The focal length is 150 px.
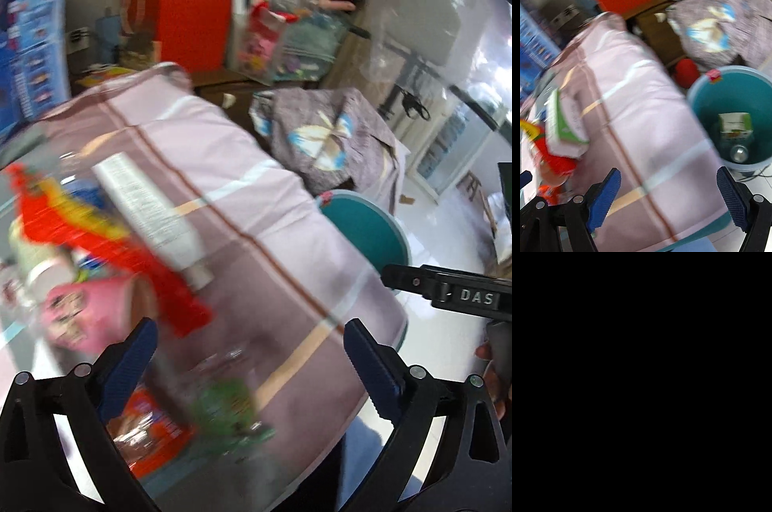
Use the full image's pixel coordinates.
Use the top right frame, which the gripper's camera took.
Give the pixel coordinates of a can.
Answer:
(739,153)

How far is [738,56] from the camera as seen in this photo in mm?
270

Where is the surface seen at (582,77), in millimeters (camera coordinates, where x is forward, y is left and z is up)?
(377, 187, 136)

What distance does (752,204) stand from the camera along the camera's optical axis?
5.7 cm

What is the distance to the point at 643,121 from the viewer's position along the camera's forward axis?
218 millimetres

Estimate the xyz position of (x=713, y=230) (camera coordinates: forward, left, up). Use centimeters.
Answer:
(14.3, -8.5, -14.1)

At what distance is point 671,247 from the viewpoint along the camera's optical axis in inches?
5.46

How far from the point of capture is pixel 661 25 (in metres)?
0.532

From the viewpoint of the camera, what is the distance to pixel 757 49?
0.246 metres

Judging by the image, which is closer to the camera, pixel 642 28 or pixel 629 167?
pixel 629 167

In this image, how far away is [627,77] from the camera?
287 mm

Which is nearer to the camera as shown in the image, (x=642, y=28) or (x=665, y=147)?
(x=665, y=147)

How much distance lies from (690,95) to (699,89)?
0.031 m

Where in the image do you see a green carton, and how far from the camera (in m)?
[735,123], 0.355 m

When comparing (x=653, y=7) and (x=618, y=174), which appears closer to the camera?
(x=618, y=174)

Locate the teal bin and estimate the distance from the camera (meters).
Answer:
[761, 85], 0.253 meters

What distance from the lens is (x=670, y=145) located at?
0.191m

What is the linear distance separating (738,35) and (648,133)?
30.7cm

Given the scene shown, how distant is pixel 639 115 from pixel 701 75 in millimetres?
694

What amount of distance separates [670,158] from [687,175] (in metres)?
0.032
